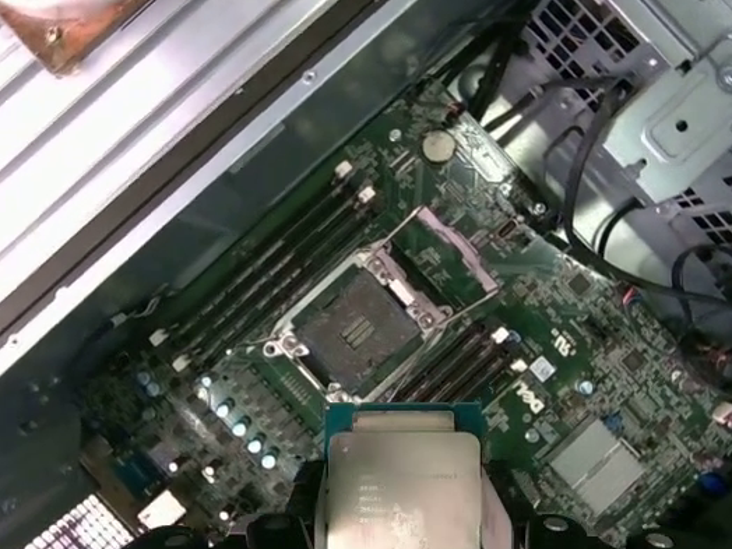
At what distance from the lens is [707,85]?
0.864 feet

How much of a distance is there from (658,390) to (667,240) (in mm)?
97

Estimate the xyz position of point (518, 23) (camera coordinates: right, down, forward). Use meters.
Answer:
(0.096, -0.158, 0.343)

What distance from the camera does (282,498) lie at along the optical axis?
1.116 feet

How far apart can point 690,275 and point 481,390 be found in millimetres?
161

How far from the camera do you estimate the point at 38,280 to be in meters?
0.190

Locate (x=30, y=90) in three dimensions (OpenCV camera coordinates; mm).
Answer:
(-223, -122, 364)

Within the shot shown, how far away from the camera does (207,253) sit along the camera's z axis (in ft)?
1.106

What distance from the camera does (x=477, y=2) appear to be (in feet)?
0.966

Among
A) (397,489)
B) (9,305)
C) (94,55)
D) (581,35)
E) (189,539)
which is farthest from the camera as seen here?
(94,55)

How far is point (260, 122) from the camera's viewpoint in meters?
0.193

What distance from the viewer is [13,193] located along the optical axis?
0.362 meters

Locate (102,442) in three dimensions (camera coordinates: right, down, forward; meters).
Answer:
(-0.149, 0.095, 0.315)

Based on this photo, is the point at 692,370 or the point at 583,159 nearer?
the point at 583,159

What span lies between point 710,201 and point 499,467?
25.9 centimetres

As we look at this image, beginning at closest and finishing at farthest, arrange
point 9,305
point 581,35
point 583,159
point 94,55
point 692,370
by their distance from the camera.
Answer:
point 9,305, point 583,159, point 581,35, point 692,370, point 94,55

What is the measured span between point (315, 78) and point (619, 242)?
25.1cm

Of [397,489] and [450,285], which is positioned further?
[450,285]

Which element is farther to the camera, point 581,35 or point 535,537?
point 581,35

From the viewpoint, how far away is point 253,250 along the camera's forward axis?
34.0 centimetres

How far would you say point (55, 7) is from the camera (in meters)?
0.343

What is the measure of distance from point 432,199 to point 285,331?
122mm

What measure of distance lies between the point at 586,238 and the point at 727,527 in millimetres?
180
